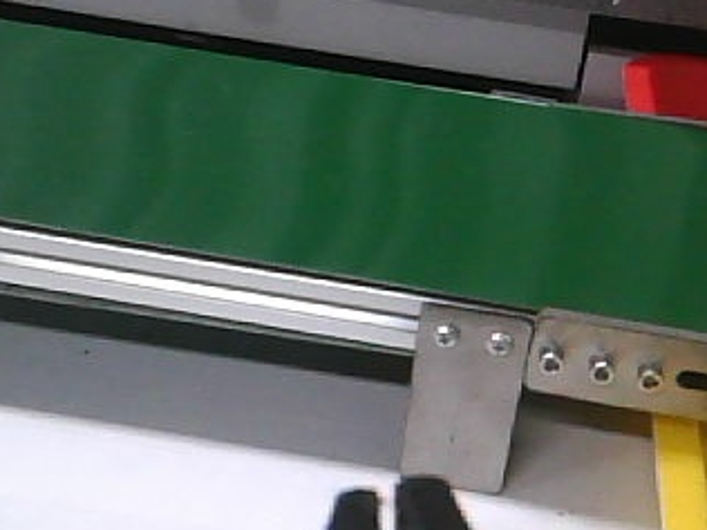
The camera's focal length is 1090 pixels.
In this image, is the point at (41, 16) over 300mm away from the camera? yes
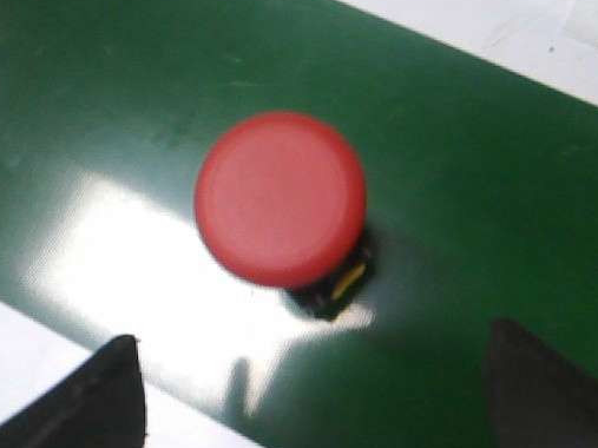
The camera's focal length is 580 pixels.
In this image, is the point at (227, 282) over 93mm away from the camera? yes
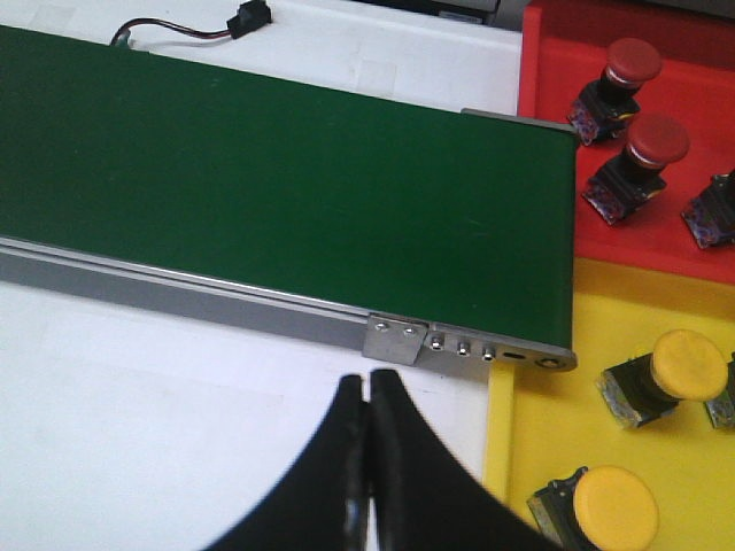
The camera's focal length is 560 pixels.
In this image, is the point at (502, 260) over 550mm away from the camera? no
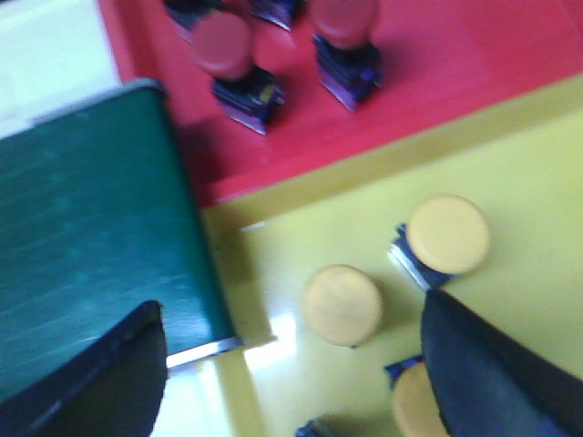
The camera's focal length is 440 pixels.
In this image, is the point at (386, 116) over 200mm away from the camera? yes
